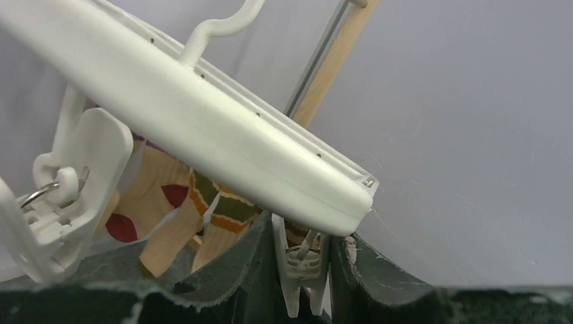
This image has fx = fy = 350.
The nearer to the camera, of the surface at (385,52) and the surface at (489,226), is the surface at (489,226).
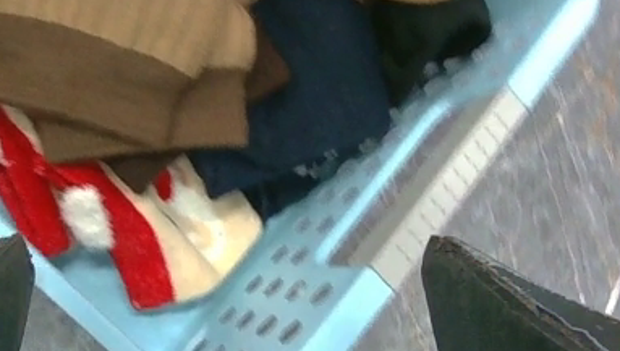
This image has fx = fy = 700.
The nearer to the camera, of the surface at (609,193) and the surface at (379,112), is the surface at (379,112).
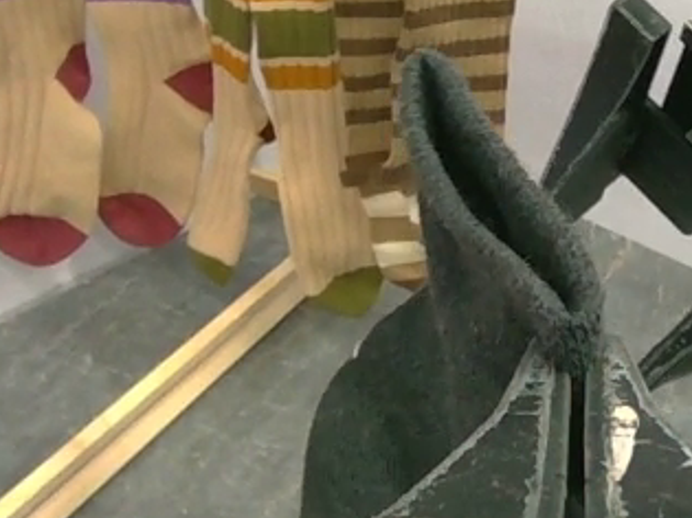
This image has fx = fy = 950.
The nearer to the camera, of the surface at (668,159) and the surface at (660,464), is the surface at (660,464).
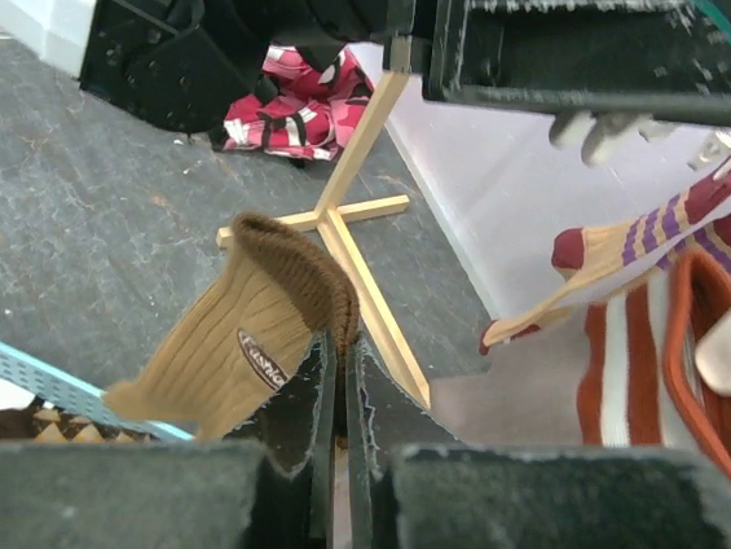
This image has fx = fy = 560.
The nearer to the camera, of the surface at (474,207) and the surface at (589,146), is the surface at (589,146).
